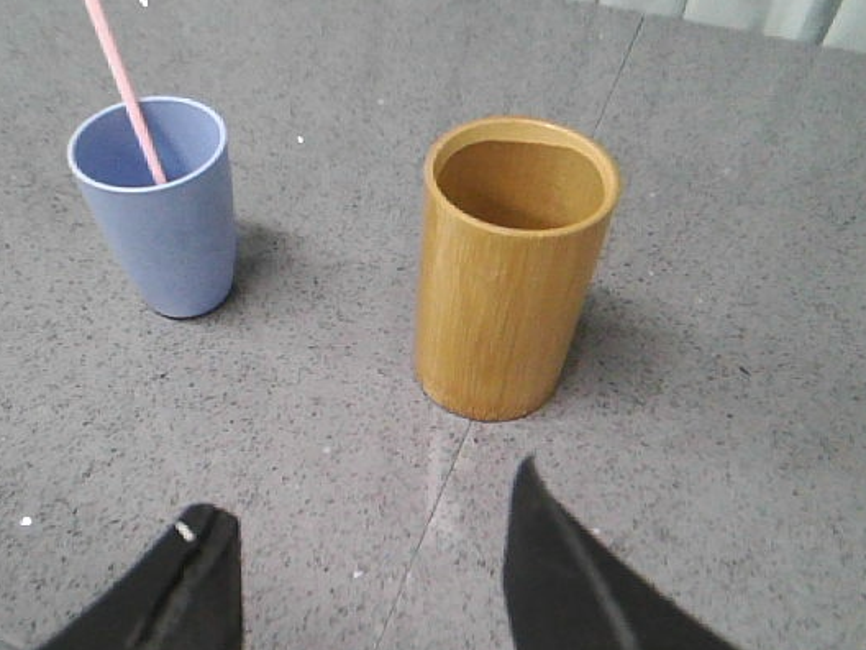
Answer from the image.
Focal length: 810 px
How far away is the cup at (x=158, y=202) from the hand's fingertips (inches)? No need to be exact. 12
